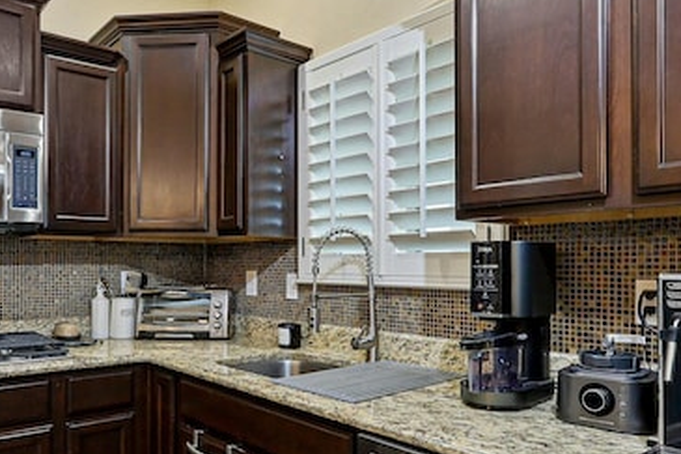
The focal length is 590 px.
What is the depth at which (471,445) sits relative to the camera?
121 centimetres

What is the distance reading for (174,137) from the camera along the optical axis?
258cm

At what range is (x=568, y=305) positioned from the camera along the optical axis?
70.4 inches

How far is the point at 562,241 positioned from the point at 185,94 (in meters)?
1.66

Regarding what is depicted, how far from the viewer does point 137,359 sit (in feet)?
7.15

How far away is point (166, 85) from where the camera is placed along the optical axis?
2.58 metres

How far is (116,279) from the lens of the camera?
113 inches

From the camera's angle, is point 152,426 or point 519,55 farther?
point 152,426

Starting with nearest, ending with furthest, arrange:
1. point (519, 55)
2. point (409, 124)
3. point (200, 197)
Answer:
point (519, 55) → point (409, 124) → point (200, 197)

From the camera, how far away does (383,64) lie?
2278 millimetres

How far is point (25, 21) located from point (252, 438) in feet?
5.98

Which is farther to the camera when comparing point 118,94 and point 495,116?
point 118,94

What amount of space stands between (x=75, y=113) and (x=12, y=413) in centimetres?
124

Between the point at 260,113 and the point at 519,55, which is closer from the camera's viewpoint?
the point at 519,55

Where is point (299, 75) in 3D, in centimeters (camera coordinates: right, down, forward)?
(-19, -67, 265)

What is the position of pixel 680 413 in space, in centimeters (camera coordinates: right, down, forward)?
(63, 35, 117)

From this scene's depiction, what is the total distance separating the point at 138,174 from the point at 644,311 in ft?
6.51

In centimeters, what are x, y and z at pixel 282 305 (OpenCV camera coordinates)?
(-28, 37, 272)

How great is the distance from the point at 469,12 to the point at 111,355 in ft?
5.56

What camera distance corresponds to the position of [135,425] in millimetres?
2184

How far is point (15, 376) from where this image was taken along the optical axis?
188cm

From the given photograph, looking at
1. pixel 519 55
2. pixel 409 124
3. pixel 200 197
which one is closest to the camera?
pixel 519 55

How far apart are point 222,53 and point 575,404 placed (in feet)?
6.41
